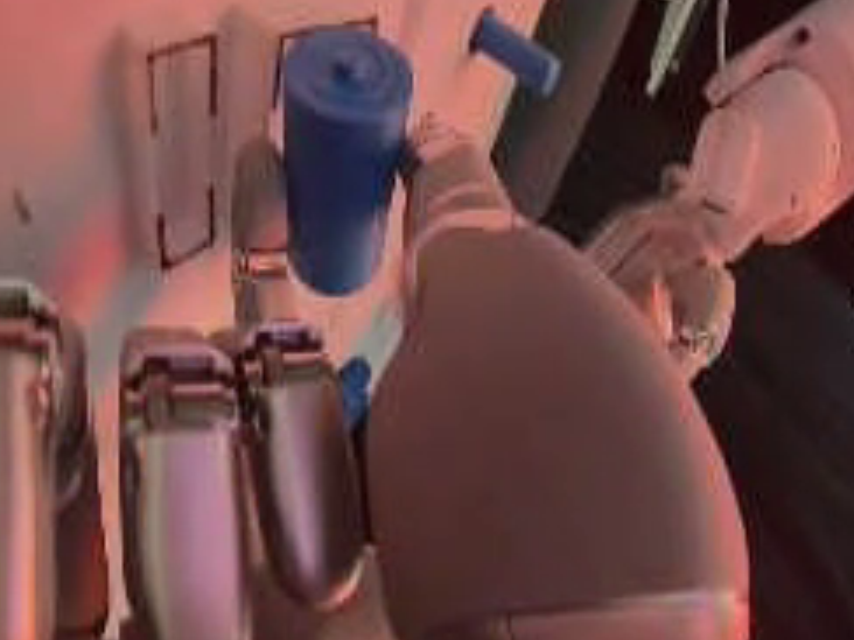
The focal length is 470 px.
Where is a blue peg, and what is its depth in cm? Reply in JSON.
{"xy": [516, 50], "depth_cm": 20.4}
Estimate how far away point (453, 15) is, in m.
0.199
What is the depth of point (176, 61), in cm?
10.1
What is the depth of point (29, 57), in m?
0.083
